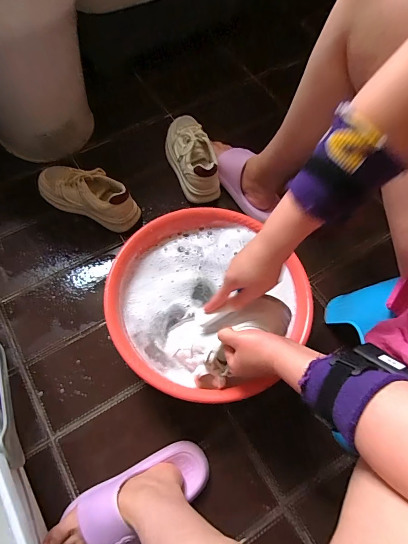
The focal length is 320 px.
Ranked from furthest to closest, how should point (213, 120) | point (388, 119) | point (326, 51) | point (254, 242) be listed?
1. point (213, 120)
2. point (326, 51)
3. point (254, 242)
4. point (388, 119)

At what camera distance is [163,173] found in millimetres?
974

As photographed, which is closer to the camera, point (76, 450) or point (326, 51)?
point (326, 51)

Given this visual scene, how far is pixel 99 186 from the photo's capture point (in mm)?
716

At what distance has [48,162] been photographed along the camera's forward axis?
33.23 inches

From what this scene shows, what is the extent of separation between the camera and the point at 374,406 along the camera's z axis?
30.2 centimetres

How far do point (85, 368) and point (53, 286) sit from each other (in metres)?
0.197

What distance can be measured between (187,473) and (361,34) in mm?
667

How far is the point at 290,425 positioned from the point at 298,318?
0.202 metres

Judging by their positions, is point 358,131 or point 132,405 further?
point 132,405

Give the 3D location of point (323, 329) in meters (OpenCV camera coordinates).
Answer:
(0.253, 0.125, 0.718)

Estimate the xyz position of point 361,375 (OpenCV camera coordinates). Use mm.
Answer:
(157, 105, 339)

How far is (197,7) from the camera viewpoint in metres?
0.955

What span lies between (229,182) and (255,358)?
19.17 inches

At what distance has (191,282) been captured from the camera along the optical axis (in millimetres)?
628

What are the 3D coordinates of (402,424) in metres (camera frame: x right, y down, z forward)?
(0.162, 0.126, 0.278)

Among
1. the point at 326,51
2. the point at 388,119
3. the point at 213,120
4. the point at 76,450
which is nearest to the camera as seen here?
the point at 388,119

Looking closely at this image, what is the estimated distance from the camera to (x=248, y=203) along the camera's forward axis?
801 millimetres

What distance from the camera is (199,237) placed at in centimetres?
66.4

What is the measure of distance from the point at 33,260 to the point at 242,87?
0.745 metres

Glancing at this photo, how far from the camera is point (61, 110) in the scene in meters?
0.718

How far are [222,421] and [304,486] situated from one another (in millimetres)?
173

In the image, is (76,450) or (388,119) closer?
(388,119)
